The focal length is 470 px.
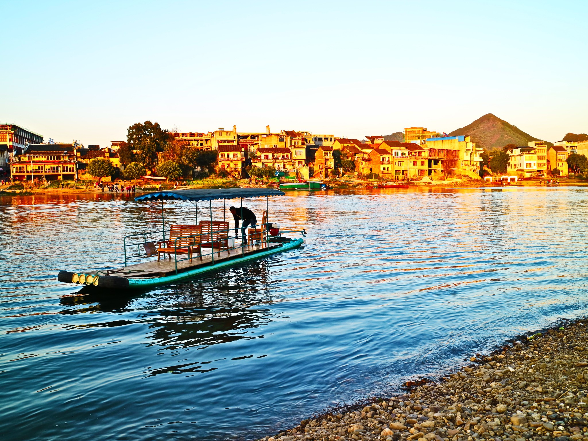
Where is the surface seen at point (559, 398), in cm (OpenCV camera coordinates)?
(443, 298, 793)

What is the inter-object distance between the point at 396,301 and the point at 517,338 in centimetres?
471

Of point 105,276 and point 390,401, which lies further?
point 105,276

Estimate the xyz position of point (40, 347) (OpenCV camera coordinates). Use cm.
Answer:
(-647, 324, 1209)

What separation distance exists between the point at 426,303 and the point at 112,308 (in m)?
10.5

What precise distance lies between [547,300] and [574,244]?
49.5ft

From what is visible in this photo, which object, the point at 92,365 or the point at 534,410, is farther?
the point at 92,365

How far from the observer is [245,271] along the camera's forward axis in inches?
855

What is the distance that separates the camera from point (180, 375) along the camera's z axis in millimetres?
10180

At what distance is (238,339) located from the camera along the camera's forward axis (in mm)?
12492

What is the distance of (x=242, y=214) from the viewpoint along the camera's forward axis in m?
23.8

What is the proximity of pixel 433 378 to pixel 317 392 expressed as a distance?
2.46 m

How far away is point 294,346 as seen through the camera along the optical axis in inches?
474

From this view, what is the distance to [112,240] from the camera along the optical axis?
32.7 meters

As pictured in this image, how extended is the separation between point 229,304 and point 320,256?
1066cm

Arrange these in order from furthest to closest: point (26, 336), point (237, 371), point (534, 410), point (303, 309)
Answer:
point (303, 309) → point (26, 336) → point (237, 371) → point (534, 410)

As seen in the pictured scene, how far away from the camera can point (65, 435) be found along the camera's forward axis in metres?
7.86

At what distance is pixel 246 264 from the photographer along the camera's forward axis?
23172 millimetres

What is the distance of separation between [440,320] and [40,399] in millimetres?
10460

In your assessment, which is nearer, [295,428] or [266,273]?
[295,428]

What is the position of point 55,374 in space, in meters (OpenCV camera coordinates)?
(-5.19, 3.36, 10.35)

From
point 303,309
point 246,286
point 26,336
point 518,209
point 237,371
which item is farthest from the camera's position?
point 518,209

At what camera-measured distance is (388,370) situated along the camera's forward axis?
10.4 metres
